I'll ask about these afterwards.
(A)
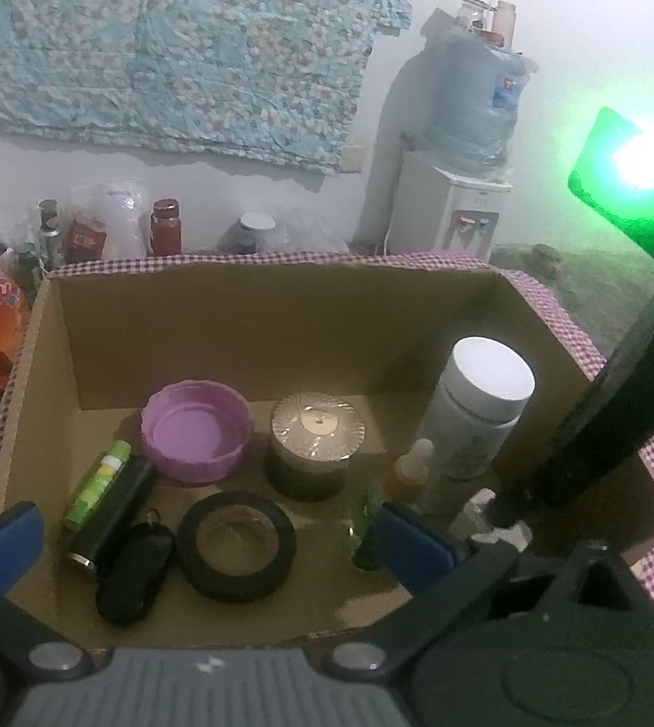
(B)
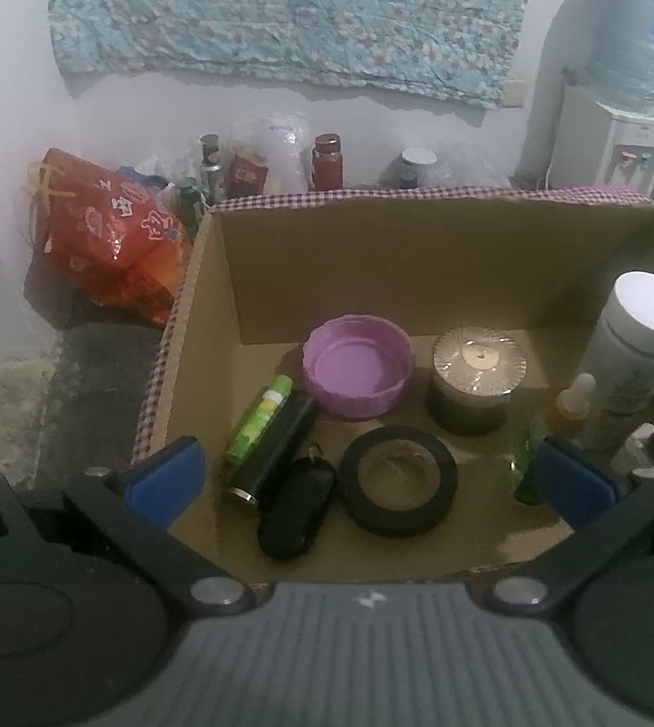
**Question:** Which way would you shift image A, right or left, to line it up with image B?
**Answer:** right

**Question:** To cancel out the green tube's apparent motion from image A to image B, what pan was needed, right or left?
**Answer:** right

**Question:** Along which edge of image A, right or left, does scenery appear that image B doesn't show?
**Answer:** right

